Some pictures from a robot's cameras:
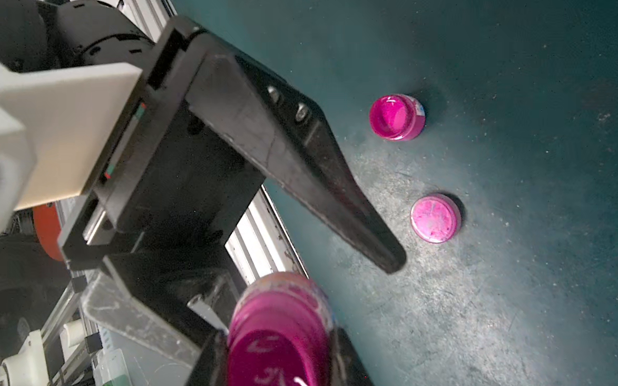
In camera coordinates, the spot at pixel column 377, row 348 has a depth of 0.324 meters.
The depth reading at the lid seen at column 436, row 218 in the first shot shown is 0.278 meters.
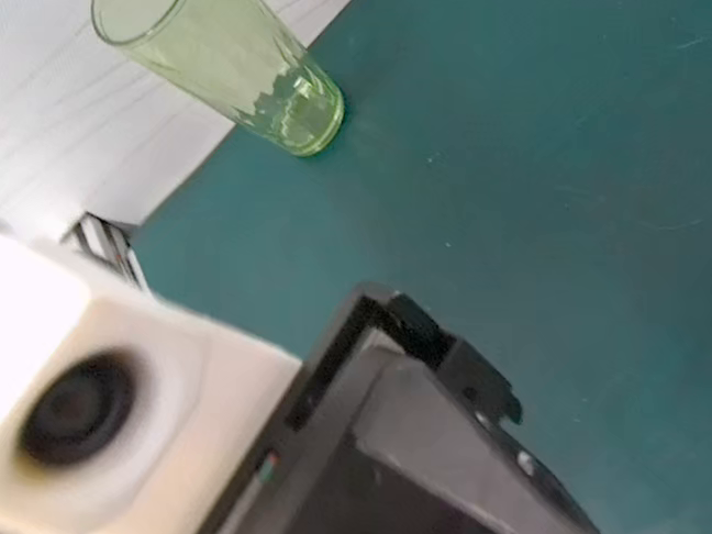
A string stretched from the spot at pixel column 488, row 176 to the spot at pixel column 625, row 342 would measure 0.154 meters.
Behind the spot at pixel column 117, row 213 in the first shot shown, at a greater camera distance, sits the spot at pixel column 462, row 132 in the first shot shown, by 0.150 meters.
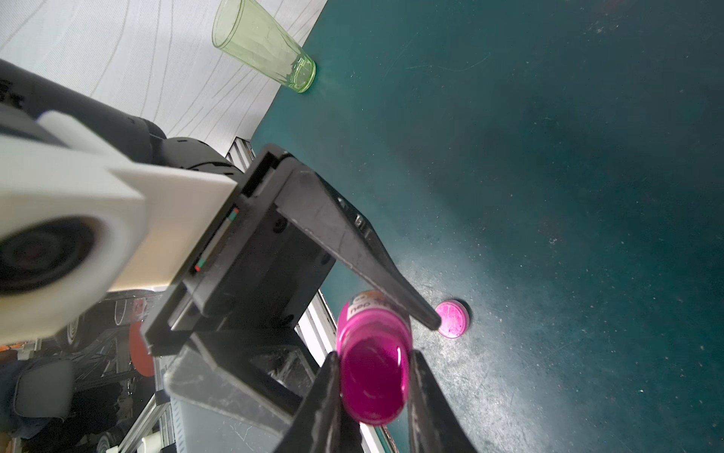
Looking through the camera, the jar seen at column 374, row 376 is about 0.088 meters away.
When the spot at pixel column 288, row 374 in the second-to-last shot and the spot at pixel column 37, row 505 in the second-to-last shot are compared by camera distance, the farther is the spot at pixel column 288, row 374 in the second-to-last shot.
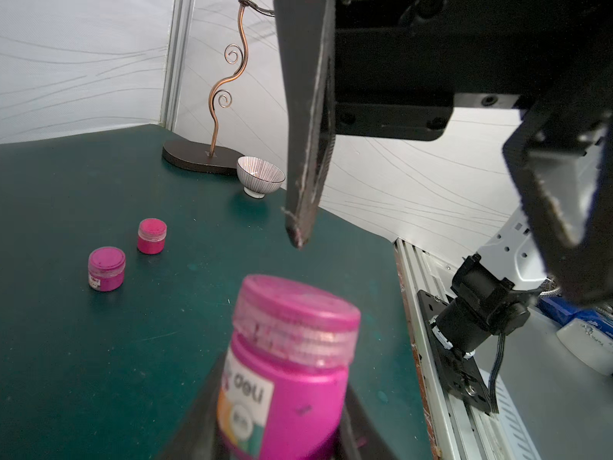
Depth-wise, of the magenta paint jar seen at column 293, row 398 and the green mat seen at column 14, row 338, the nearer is the magenta paint jar.
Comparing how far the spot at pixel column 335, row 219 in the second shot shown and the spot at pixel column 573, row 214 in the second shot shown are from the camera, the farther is the spot at pixel column 335, row 219 in the second shot shown.
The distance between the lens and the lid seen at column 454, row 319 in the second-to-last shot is 0.254 meters.
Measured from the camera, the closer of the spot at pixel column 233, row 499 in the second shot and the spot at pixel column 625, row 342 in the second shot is the spot at pixel column 233, row 499 in the second shot.
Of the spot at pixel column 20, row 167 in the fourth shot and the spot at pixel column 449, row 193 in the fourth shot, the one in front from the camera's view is the spot at pixel column 20, row 167 in the fourth shot.
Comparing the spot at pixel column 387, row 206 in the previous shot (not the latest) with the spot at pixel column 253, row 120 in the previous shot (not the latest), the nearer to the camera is the spot at pixel column 387, row 206 in the previous shot (not the latest).
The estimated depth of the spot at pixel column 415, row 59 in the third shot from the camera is 0.336 meters.
